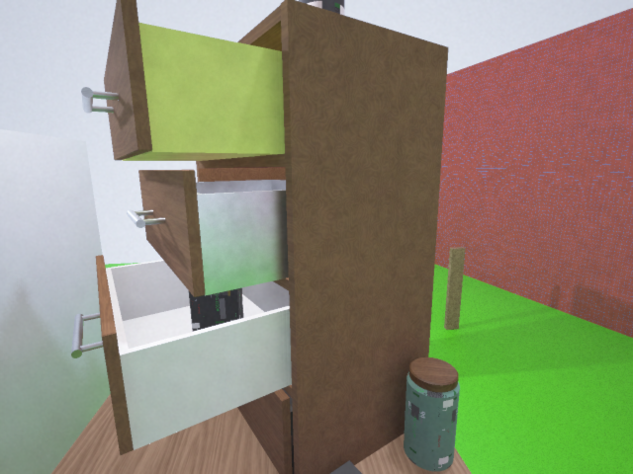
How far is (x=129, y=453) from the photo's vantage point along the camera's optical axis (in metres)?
0.53

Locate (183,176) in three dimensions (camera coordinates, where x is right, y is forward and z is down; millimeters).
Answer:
(-130, 324, -59)

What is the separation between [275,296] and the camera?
60.9cm

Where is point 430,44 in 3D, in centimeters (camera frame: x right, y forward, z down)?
(15.5, 45.2, -26.2)

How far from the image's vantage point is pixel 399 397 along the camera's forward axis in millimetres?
544

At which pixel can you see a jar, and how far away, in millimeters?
(431,413), 472 millimeters

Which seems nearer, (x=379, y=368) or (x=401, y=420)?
(x=379, y=368)

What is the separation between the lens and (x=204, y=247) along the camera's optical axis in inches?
13.72

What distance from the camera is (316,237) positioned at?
398 mm

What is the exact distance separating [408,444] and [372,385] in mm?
111

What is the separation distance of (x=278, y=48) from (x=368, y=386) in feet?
1.60

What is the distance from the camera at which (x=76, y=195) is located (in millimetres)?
870

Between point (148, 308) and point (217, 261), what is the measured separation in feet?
1.26

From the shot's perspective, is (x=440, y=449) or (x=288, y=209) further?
(x=440, y=449)

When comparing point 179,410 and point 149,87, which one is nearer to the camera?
point 149,87

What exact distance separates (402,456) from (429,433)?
8.2cm

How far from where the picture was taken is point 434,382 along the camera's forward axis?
46.7cm

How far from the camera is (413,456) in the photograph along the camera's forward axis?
50.2 centimetres
